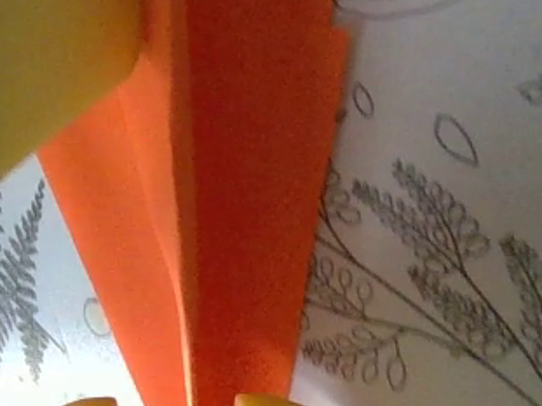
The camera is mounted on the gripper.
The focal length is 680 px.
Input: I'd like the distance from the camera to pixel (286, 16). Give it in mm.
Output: 94 mm.
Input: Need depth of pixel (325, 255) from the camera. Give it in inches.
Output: 4.0 in.
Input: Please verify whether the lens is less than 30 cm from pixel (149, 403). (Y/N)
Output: Y.
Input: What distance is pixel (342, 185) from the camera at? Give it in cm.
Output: 9.7 cm.
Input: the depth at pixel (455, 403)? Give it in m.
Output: 0.093 m.
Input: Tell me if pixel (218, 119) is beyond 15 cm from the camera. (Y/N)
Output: N.
